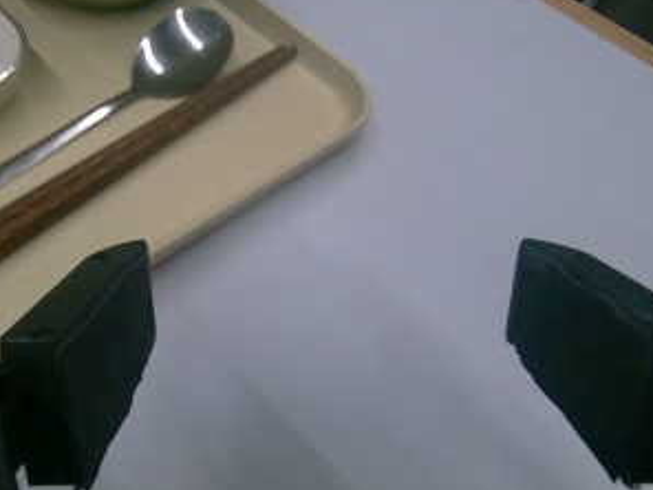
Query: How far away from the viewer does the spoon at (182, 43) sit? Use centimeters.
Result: 19.5 cm.
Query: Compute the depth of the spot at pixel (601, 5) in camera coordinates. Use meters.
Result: 1.432 m.
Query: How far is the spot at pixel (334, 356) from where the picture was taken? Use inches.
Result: 6.2 in.
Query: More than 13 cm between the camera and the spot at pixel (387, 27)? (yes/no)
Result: Yes.
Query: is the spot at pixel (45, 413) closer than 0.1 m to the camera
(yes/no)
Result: Yes.
